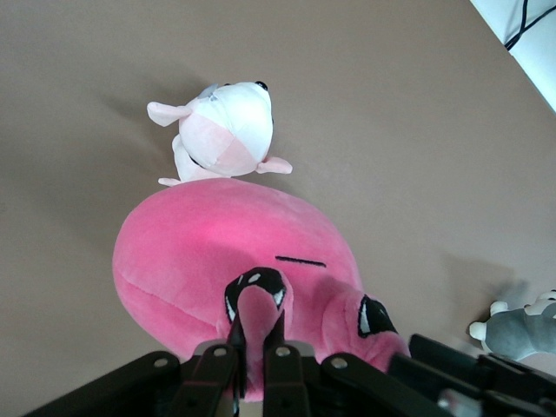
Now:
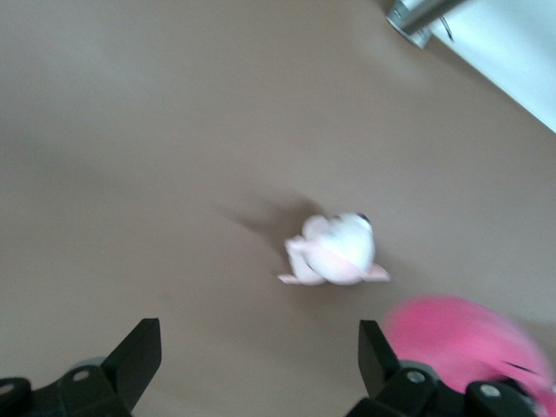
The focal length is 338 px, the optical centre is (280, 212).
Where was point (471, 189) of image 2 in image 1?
[405, 95]
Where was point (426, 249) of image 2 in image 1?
[350, 164]
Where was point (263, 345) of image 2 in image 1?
hidden
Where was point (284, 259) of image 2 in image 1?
[167, 157]
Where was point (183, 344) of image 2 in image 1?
[24, 266]
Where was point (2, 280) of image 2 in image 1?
out of view
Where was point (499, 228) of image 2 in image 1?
[432, 146]
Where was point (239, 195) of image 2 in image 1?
[102, 61]
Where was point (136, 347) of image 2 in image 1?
on the gripper
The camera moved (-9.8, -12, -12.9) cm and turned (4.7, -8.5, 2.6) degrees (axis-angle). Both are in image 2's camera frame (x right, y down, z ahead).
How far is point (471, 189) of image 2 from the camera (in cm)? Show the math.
Match in image 1: (405, 95)
Lens distortion: small
With the camera's turn undone = (405, 95) rotated by (-4.7, 8.5, -2.6) degrees = (456, 112)
Parallax in y = 112 − 189 = -77 px
Pixels from centre = 112 − 212 = -100 px
Depth = (focal length × move down − pixels from centre × move ahead) ÷ parallax = (338 × (-12) − (-100) × (-12.9)) ÷ (-77) = (-4056 − 1290) ÷ (-77) = -5346 ÷ (-77) = 69.4 cm
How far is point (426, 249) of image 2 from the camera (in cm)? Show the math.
Match in image 1: (350, 164)
Lens distortion: small
With the camera's turn undone = (350, 164) rotated by (-4.7, 8.5, -2.6) degrees = (402, 186)
Parallax in y = 186 − 249 = -63 px
Pixels from centre = 186 − 212 = -26 px
Depth = (focal length × move down − pixels from centre × move ahead) ÷ parallax = (338 × (-12) − (-26) × (-12.9)) ÷ (-63) = (-4056 − 335.4) ÷ (-63) = -4391.4 ÷ (-63) = 69.7 cm
